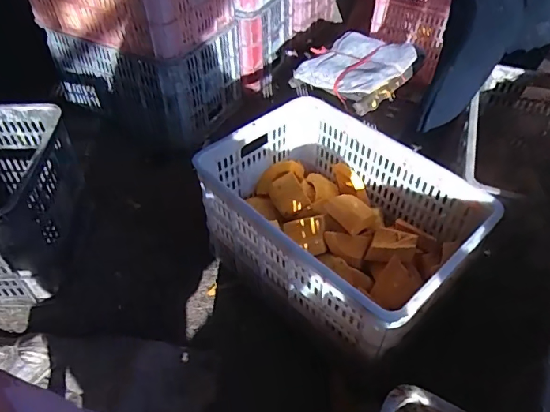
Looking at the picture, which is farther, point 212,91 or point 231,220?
point 212,91

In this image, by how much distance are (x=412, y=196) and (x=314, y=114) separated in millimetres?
321

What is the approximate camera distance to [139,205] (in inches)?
50.68

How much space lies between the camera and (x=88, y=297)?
4.251 ft

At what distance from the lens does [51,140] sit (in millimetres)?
1130

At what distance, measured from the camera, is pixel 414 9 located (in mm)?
1754

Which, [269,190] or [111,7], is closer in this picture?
[269,190]

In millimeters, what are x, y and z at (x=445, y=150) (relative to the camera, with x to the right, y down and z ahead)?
(459, -150, 1204)

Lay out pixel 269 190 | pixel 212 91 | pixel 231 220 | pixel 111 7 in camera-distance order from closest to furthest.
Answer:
pixel 231 220 < pixel 269 190 < pixel 111 7 < pixel 212 91

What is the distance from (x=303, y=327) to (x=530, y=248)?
56.0cm

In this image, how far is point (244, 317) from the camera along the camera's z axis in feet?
3.20

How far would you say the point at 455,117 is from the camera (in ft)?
3.73

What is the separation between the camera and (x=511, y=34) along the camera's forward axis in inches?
38.13

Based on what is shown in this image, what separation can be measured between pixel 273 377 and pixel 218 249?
32.8 cm

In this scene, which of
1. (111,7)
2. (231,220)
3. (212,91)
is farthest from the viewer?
(212,91)

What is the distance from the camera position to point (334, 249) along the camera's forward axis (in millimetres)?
960

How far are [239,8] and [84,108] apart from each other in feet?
2.11

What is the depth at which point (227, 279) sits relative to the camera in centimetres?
105.9

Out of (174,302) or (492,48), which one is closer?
(492,48)

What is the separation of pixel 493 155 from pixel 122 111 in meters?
1.21

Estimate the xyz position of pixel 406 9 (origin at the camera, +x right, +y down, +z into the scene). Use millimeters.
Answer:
(525, -787, 1783)

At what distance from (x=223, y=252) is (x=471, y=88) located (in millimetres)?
717

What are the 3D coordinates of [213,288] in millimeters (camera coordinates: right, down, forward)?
(-143, 193, 1047)
